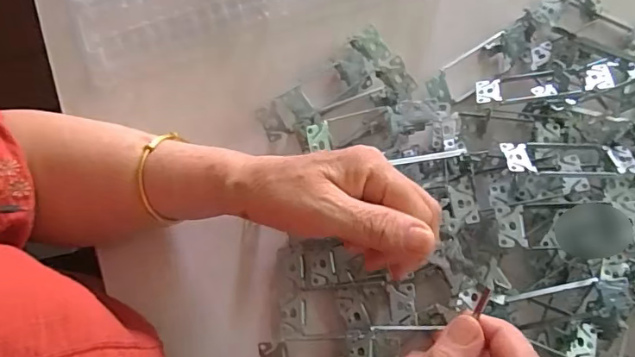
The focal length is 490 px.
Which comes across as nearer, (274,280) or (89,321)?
(89,321)

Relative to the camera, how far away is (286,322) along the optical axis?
0.383m

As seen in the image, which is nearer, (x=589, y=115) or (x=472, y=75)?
(x=589, y=115)

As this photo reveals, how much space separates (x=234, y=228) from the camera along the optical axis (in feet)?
1.329

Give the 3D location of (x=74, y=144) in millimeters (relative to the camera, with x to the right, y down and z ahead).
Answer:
(-171, -24, 355)

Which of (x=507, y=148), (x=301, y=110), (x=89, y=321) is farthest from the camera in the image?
(x=301, y=110)

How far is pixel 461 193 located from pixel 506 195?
0.041 meters

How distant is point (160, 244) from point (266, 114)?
0.138 metres

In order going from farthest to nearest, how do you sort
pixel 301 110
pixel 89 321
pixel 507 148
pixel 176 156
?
pixel 301 110 > pixel 507 148 > pixel 176 156 > pixel 89 321

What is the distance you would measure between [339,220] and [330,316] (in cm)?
14.2

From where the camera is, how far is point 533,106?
1.325 ft

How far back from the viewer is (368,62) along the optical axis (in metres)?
0.440

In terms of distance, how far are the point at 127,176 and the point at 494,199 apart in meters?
0.282

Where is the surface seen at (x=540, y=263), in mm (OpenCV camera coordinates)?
(184, 70, 391)

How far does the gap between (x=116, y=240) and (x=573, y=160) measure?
1.229ft

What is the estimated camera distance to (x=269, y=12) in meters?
0.458

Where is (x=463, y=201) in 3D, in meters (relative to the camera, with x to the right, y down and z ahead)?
(0.117, 0.018, 0.380)

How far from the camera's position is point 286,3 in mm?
462

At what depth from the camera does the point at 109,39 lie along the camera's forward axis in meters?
0.456

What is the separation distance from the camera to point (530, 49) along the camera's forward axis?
438 mm

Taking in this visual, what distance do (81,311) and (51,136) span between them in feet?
0.484

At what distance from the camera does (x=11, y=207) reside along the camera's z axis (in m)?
0.338

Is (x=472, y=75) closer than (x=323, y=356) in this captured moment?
No
